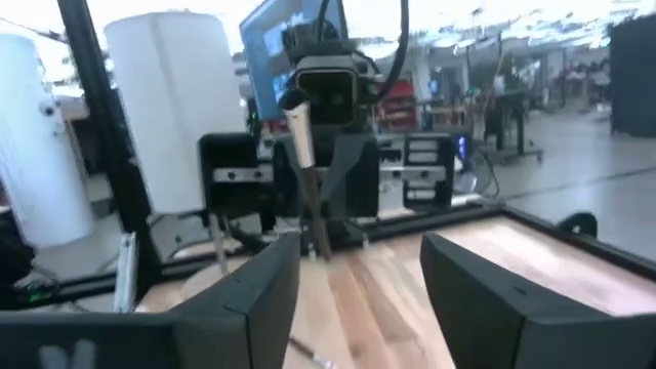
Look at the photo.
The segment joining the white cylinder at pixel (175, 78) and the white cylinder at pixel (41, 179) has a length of 416.1 cm.
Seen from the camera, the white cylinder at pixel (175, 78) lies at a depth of 40.4 cm.
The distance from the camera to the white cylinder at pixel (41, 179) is 345.5 cm.
